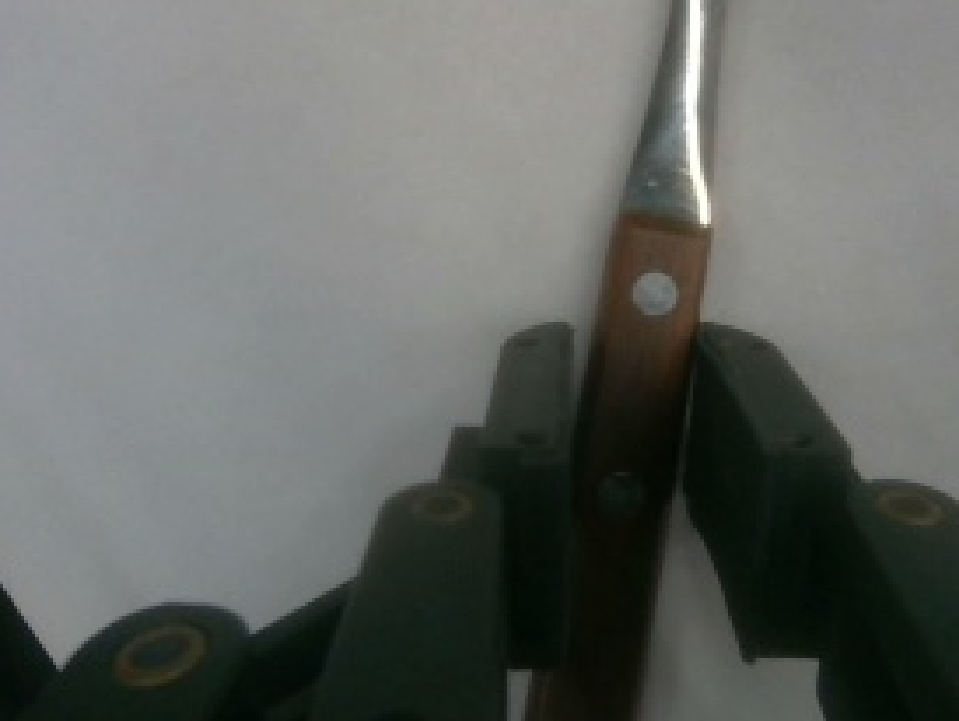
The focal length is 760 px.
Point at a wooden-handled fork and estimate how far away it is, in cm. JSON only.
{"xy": [649, 348], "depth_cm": 8.9}
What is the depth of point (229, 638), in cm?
5.5
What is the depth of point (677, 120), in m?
0.11
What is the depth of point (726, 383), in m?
0.08
